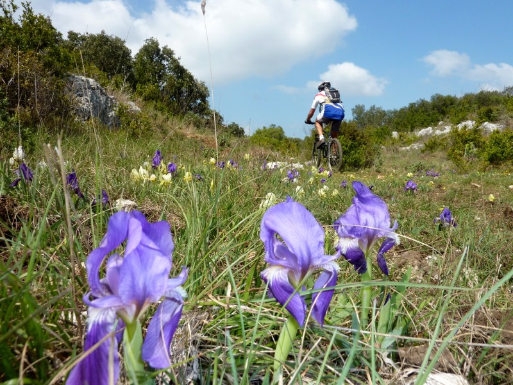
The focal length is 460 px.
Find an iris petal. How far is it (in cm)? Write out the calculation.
Pixel: (105, 249)
Edges: (91, 291), (123, 211)
Span in pixels = √((123 - 91)² + (291 - 211)²) = 86 px
Real span ≈ 4.5 cm
Distance = focal length × real span / span in pixels = 460 × 4.5 / 86 = 24.1 cm
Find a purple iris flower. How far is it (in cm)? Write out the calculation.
Pixel: (296, 259)
Edges: (282, 203), (320, 325)
Span in pixels = √((320 - 282)² + (325 - 203)²) = 128 px
Real span ≈ 7.2 cm
Distance = focal length × real span / span in pixels = 460 × 7.2 / 128 = 25.9 cm
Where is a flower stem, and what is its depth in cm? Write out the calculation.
Pixel: (366, 294)
Edges: (363, 329), (369, 258)
Span in pixels = √((369 - 363)² + (329 - 258)²) = 71 px
Real span ≈ 4.5 cm
Distance = focal length × real span / span in pixels = 460 × 4.5 / 71 = 29.2 cm
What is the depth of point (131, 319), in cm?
23.7
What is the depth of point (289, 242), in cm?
25.4
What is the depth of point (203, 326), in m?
0.287
